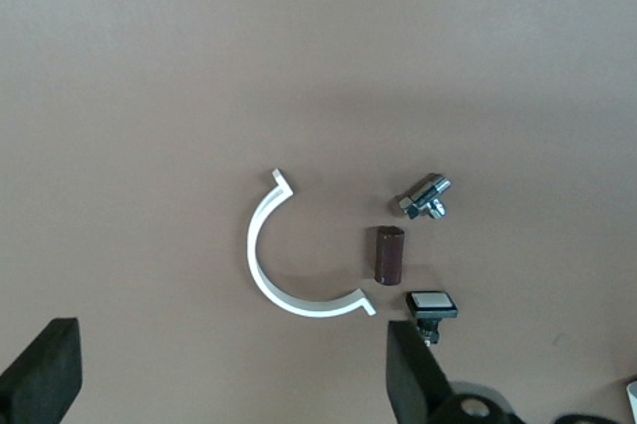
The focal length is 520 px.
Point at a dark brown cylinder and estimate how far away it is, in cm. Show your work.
Position in the image: (389, 235)
Endpoints: (388, 285), (390, 226)
Apparent size = sqrt((390 - 388)^2 + (285 - 226)^2) = 59 px
Physical size ≈ 6.6 cm
Distance = focal length * physical size / apparent size = 520 * 6.6 / 59 = 58.2 cm
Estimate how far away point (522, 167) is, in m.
0.59
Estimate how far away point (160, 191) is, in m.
0.57
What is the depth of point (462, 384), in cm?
64.1
